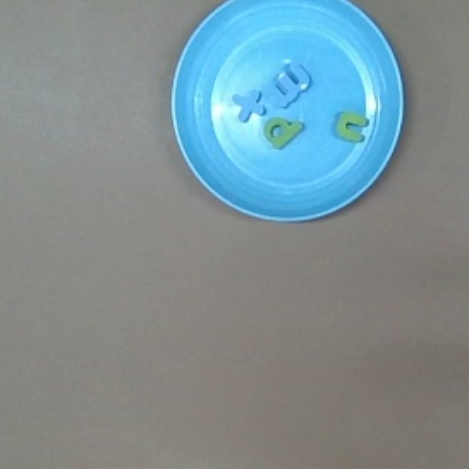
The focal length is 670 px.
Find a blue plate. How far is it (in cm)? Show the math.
Position in the image: (287, 98)
Endpoints: (172, 103), (402, 103)
Size in the image = 402 - 172 = 230 px
Physical size: about 19.9 cm
Depth = focal length * physical size / size in the image = 670 * 19.9 / 230 = 58.0 cm
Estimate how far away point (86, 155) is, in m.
0.61
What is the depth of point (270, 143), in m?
0.60
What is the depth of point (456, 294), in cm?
62.0
